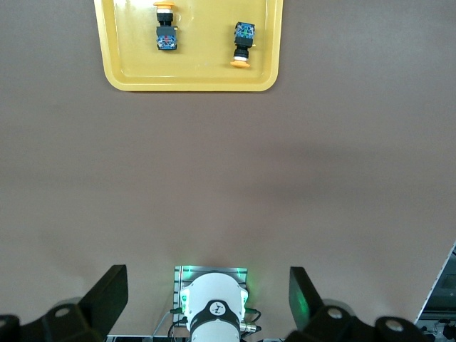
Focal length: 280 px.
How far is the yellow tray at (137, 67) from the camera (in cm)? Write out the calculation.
Physical size ≈ 33.4 cm
Edge pixels: (101, 45), (279, 45)
Size in pixels = 279 - 101 = 178 px
Distance from the camera = focal length * physical size / size in pixels = 280 * 33.4 / 178 = 52.5 cm
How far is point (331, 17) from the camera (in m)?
0.538
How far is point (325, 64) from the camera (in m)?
0.570
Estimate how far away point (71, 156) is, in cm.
60.8
